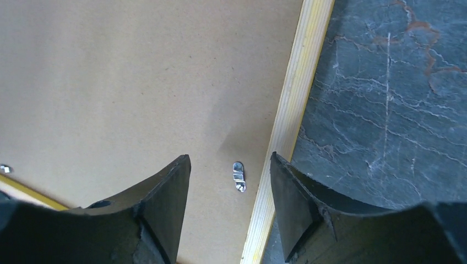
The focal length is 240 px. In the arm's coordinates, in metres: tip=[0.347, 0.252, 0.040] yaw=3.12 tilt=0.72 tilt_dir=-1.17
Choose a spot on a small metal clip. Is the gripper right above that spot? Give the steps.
Small metal clip: pixel (238, 176)
Going straight down, the gripper lands at: (243, 147)
Error right in the picture ≈ -0.004 m
Error up in the picture ≈ -0.023 m
Picture right, in the arm's axes = (cos(yaw), sin(yaw)) = (cos(3.12), sin(3.12)) = (-1.000, 0.022)
Picture up, in the arm's axes = (-sin(yaw), cos(yaw)) = (-0.022, -1.000)
Move = error right × picture right + error up × picture up = -0.004 × (-1.000, 0.022) + (-0.023) × (-0.022, -1.000) = (0.005, 0.023) m
Goal = tip + move = (0.347, 0.252) + (0.005, 0.023) = (0.352, 0.275) m
Length of the move = √(0.005² + 0.023²) = 0.024 m
Lined up (within 0.02 m)? 0.024 ≥ 0.02, so no
